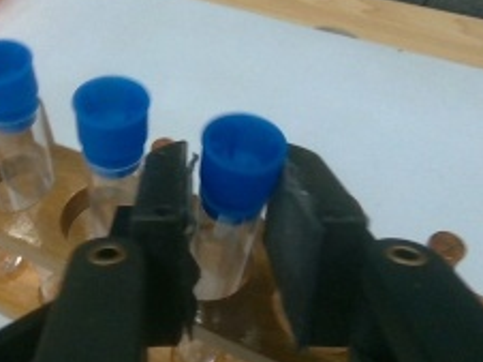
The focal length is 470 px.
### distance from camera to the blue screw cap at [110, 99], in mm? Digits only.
100

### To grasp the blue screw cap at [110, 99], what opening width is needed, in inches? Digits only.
0.5

